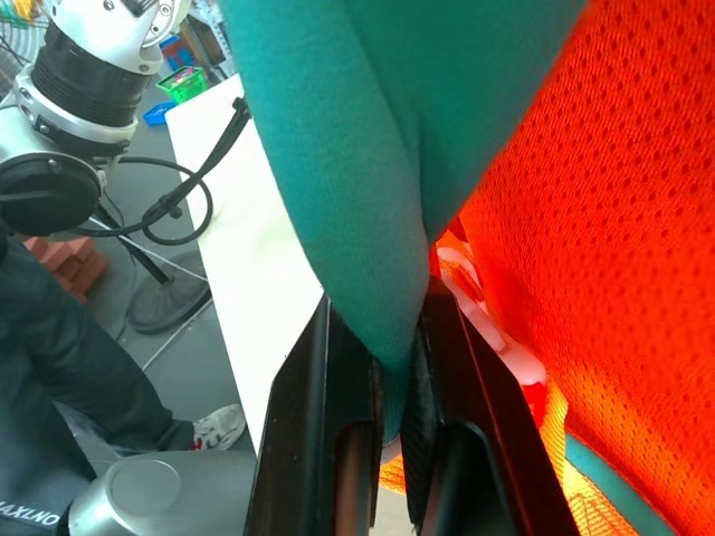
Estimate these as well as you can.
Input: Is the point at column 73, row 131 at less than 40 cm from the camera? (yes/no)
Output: yes
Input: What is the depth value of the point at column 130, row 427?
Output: It's roughly 83.5 cm from the lens.
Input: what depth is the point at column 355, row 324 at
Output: 6.4 cm from the camera.
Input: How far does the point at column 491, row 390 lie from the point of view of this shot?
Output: Somewhere near 6.1 cm.
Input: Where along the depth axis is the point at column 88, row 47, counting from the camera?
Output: It's roughly 22.6 cm from the lens.
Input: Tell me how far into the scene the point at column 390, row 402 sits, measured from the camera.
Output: Somewhere near 7.0 cm.
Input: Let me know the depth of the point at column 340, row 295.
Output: The depth is 6.2 cm.
